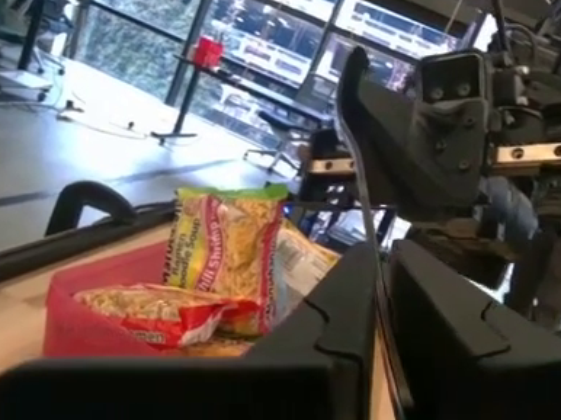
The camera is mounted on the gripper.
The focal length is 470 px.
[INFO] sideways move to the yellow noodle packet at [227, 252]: 116 millimeters to the left
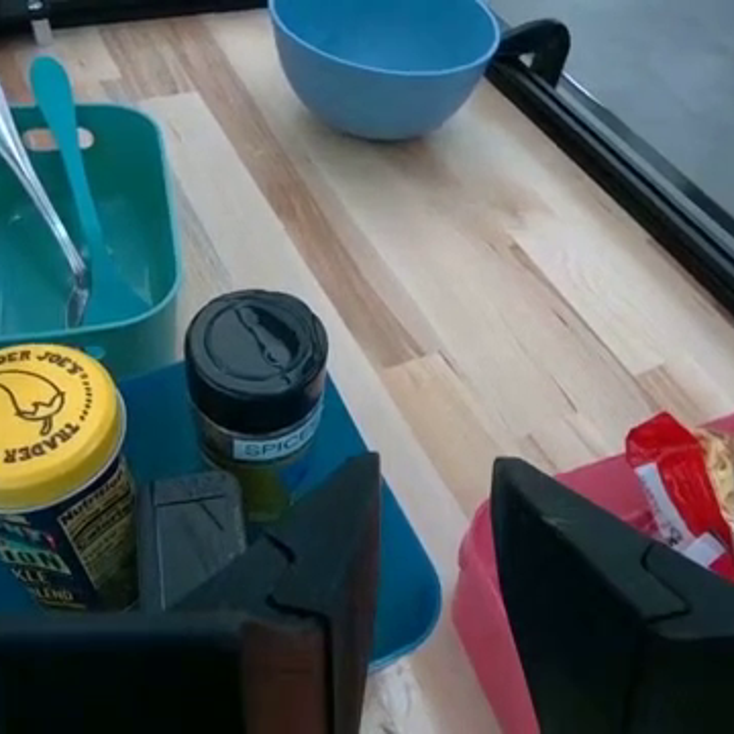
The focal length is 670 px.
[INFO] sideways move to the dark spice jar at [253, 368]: 48 millimeters to the left
